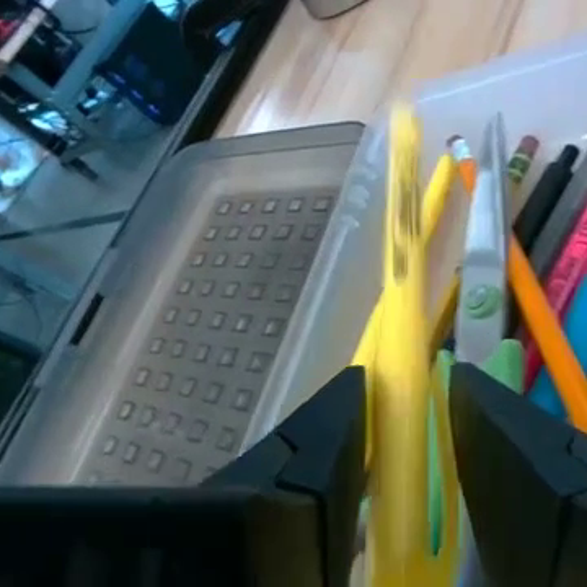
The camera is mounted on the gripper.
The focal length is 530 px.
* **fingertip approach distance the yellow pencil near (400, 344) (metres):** 0.005
